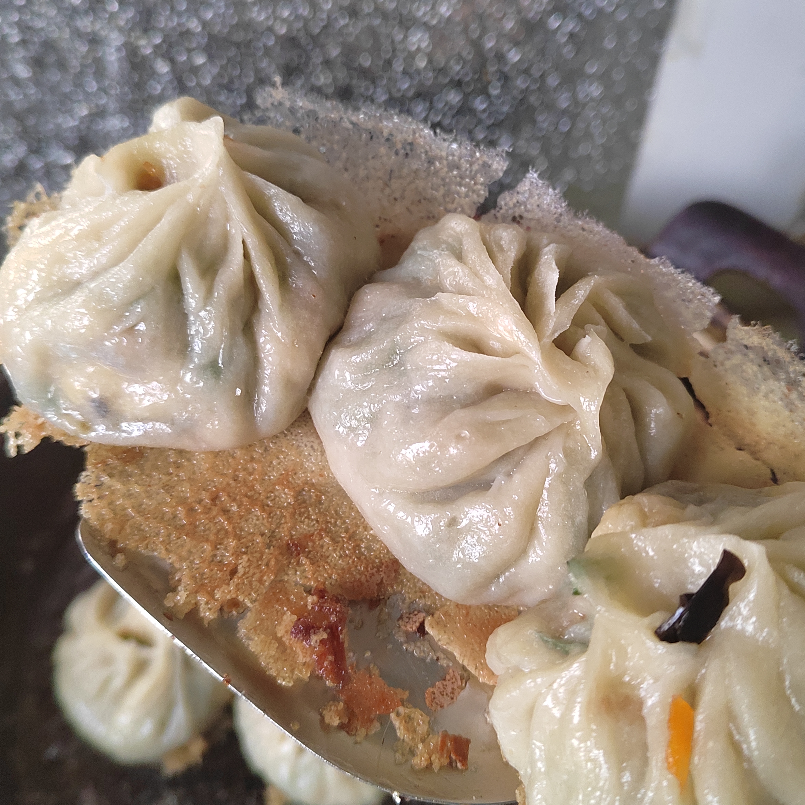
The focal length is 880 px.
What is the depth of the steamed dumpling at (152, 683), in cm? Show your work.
Opposite edges: (68, 606), (203, 730)
Real size ≈ 6.5 cm
Apparent size = √((203 − 68)² + (730 − 606)²) = 183 px
Depth = focal length × real size ÷ apparent size = 880 × 6.5 ÷ 183 = 31.3 cm
